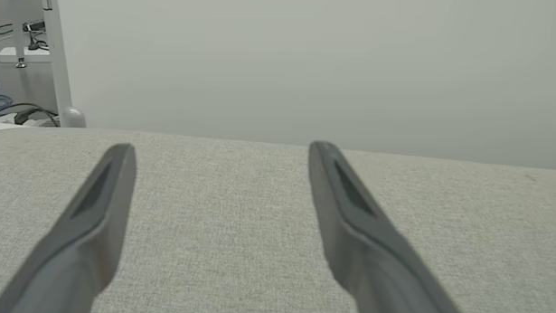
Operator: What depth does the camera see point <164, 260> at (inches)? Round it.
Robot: About 12 inches.
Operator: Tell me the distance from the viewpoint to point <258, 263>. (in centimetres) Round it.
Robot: About 32 centimetres.
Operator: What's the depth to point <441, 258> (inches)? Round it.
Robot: About 14 inches.
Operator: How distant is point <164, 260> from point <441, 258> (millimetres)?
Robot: About 205 millimetres.
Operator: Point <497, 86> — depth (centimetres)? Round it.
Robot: About 67 centimetres.
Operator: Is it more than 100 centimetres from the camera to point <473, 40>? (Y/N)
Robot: N.
